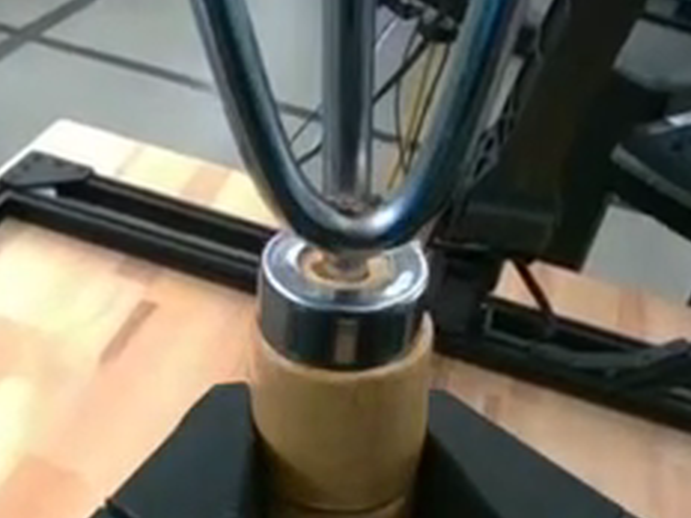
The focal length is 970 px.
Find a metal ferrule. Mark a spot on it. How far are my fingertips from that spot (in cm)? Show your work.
Where the fingertips would meet: at (336, 431), depth ≈ 11.0 cm
Metal ferrule: at (341, 323), depth ≈ 8.7 cm
Forward = object depth - fingertip depth = 8.7 - 11.0 = -2.3 cm
Right of the fingertips ≈ -0.2 cm
Down from the fingertips ≈ -1.4 cm
Distance = sqrt(forward^2 + right^2 + down^2) = sqrt((-2.3)^2 + (-0.2)^2 + (-1.4)^2) = 2.7 cm
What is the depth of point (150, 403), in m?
0.64
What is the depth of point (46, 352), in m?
0.66
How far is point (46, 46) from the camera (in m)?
3.31
